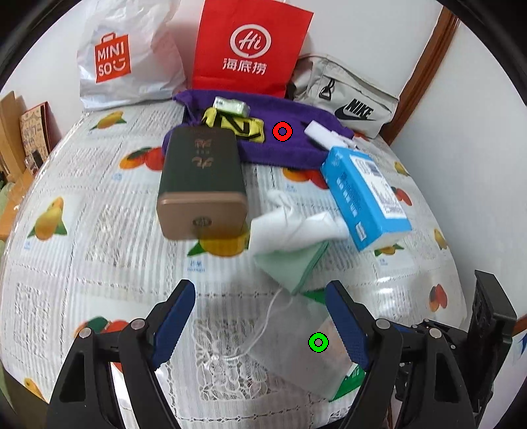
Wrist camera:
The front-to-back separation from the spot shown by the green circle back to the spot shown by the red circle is 18.7 cm.
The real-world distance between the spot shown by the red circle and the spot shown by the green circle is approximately 35.7 cm.
